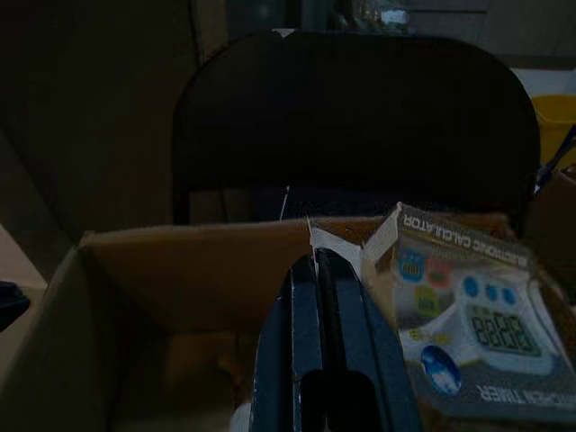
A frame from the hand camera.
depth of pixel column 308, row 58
About 38.0 cm.

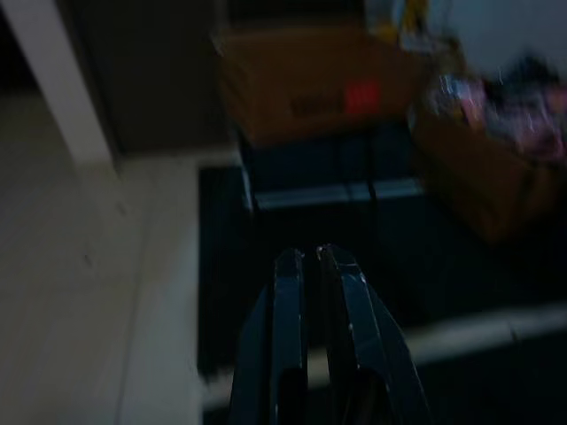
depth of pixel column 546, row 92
About 112.9 cm.

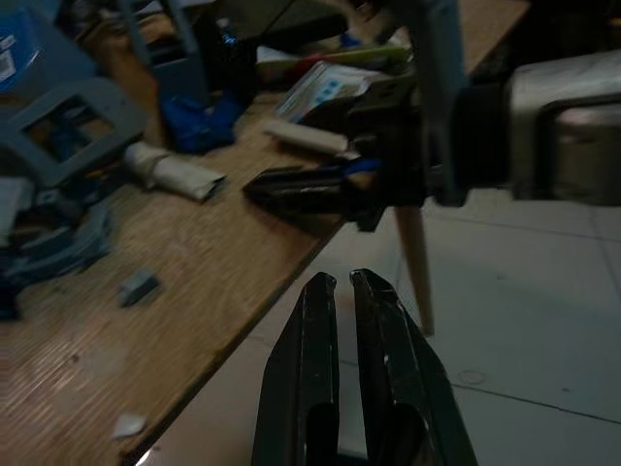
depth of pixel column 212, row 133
About 28.0 cm.

